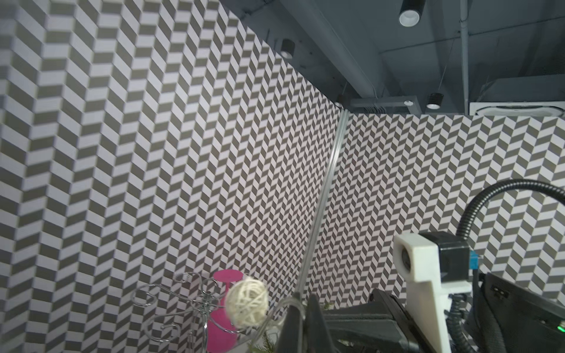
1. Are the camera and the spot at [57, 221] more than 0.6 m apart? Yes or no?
no
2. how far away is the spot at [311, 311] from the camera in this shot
From the look of it, the spot at [311, 311] is 0.078 m from the camera.
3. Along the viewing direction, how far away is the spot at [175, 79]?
In this image, the depth of the spot at [175, 79] is roughly 0.439 m.
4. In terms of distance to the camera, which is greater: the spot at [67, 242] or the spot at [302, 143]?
Between the spot at [67, 242] and the spot at [302, 143], the greater distance from the camera belongs to the spot at [302, 143].
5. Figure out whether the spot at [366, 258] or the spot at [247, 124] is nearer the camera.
For the spot at [247, 124] versus the spot at [366, 258], closer to the camera is the spot at [247, 124].
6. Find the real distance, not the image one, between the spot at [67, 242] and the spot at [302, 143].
The 3D distance between the spot at [67, 242] and the spot at [302, 143] comes to 0.675 m.
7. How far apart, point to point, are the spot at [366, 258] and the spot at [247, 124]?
From the spot at [366, 258] to the spot at [247, 124] it is 0.638 m.
